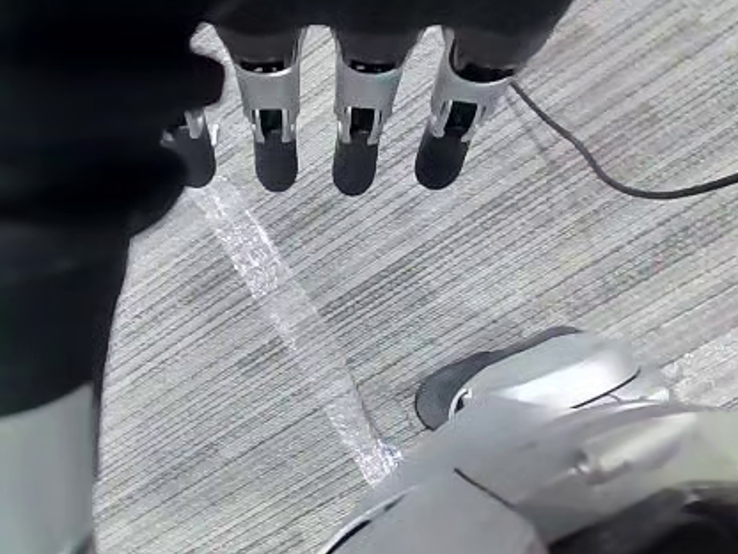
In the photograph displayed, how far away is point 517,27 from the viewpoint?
0.314ft

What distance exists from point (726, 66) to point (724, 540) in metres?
0.613

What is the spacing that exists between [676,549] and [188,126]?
0.534 feet

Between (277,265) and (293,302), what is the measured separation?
5.0cm

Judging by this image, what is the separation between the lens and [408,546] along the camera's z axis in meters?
0.153

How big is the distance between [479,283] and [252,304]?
26.0 cm

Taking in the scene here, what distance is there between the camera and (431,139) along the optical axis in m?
0.170

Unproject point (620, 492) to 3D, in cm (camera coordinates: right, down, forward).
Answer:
(6.6, 5.8, 15.6)

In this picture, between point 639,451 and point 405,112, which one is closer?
point 639,451

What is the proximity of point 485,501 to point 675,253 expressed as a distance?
1.670 ft

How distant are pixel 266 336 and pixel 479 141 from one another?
1.073ft

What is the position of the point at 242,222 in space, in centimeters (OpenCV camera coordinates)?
(-15.7, -6.8, 65.0)

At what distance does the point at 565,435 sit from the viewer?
20.1 centimetres

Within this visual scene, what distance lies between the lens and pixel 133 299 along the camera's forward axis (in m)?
0.656

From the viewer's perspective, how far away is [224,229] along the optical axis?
2.138 feet

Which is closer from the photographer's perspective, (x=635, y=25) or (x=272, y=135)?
(x=272, y=135)

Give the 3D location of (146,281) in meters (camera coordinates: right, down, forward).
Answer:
(-0.287, 0.005, 0.656)

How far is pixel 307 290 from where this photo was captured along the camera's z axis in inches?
24.91

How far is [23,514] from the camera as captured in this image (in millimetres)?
61

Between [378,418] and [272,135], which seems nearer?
[272,135]

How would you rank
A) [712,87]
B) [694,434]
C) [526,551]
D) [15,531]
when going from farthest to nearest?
[712,87] → [694,434] → [526,551] → [15,531]

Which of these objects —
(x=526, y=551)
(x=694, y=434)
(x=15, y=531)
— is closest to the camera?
(x=15, y=531)

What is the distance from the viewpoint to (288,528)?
1.991ft
